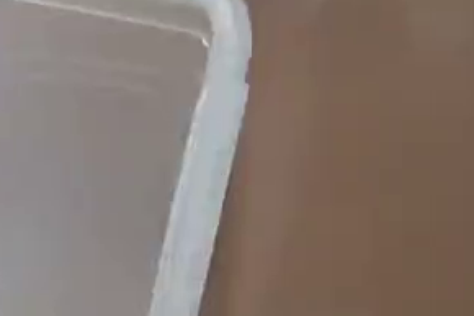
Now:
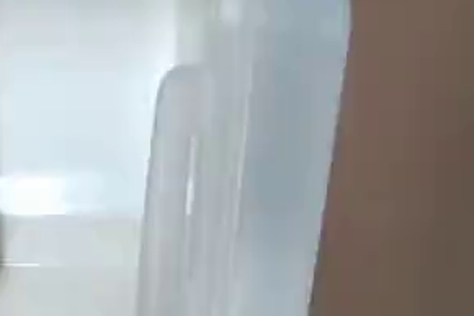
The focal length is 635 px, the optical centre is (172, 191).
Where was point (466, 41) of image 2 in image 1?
hidden
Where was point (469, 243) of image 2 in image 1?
out of view
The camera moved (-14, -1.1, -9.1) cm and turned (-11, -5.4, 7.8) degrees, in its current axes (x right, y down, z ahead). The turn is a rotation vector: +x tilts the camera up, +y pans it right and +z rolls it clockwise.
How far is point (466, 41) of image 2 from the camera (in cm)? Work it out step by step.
Match in image 1: hidden, so can't triangulate
Depth by eye ≈ 41.1 cm
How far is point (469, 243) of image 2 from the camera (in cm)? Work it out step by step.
Match in image 1: out of view, so can't triangulate
Depth by eye ≈ 46.7 cm
